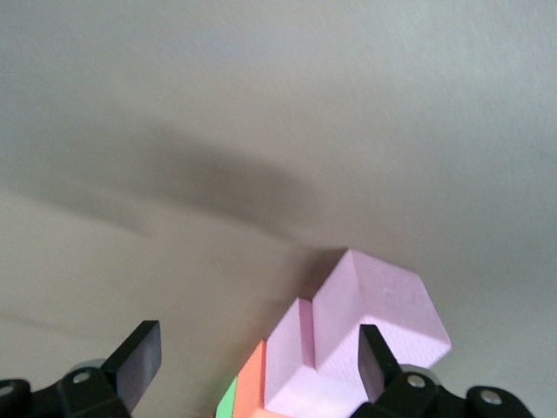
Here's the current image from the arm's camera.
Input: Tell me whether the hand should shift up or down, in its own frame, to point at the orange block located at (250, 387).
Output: It's down.
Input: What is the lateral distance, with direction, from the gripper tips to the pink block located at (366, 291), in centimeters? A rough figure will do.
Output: 6 cm to the right, more or less.
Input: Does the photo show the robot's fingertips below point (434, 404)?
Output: No.
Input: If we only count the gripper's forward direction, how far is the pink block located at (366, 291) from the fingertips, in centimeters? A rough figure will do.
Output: About 4 cm, forward only.
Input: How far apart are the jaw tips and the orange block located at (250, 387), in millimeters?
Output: It measures 130 mm.
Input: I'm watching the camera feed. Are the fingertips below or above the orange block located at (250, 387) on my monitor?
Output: The fingertips appear above the orange block located at (250, 387) in the image.
